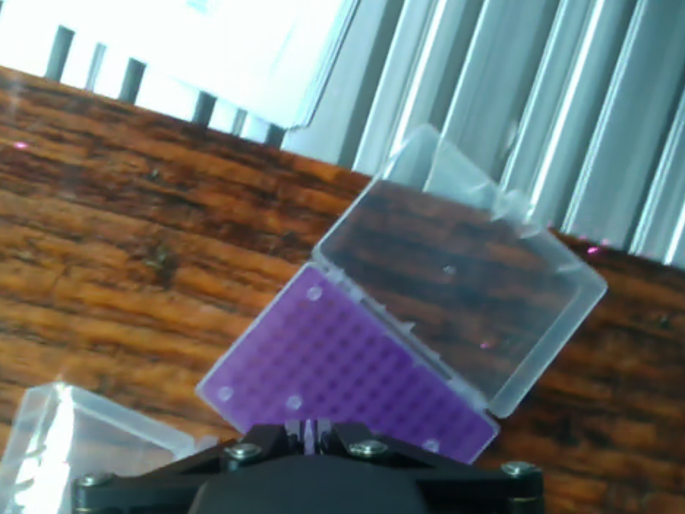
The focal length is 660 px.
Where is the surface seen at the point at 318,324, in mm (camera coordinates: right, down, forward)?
(-11, 32, 309)

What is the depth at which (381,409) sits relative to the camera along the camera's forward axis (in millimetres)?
313

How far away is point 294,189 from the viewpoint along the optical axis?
348 mm

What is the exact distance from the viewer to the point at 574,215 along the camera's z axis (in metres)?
0.36

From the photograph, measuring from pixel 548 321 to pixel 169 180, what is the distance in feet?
0.70

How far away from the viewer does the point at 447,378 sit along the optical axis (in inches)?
12.37

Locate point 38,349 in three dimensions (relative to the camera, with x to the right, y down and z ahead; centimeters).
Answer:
(-16.1, 4.9, 34.7)

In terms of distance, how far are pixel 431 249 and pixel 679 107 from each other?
0.499ft

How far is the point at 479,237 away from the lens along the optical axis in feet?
1.16

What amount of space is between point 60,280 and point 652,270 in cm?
31.4

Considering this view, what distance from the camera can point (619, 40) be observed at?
0.35 meters

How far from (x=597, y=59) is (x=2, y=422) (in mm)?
369

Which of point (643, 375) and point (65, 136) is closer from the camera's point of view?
point (65, 136)

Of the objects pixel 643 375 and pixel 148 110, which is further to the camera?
pixel 643 375

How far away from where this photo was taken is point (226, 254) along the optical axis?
0.35 metres

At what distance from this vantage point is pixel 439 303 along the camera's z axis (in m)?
0.35

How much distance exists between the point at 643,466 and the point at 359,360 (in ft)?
0.58

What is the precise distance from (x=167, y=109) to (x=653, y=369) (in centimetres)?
29.4

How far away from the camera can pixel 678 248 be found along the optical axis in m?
0.36

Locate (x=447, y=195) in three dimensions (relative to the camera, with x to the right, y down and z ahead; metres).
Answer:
(0.055, -0.033, 0.351)
